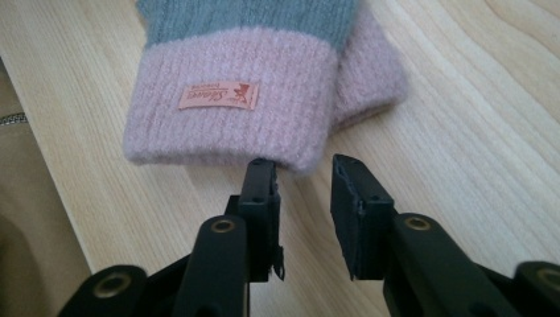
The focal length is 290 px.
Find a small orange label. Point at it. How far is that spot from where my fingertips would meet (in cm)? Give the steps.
Where the fingertips would meet: at (302, 175), depth ≈ 11.2 cm
Small orange label: at (217, 97), depth ≈ 10.9 cm
Ahead = object depth − fingertip depth = 10.9 − 11.2 = -0.3 cm
Right of the fingertips ≈ -3.2 cm
Down from the fingertips ≈ -3.0 cm
Distance = √(ahead² + right² + down²) = √((-0.3)² + (-3.2)² + (-3.0)²) = 4.4 cm
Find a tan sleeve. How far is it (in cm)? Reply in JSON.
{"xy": [27, 218], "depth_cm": 15.6}
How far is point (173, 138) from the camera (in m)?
0.108
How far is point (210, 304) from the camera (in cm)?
4.8
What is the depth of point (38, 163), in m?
0.158
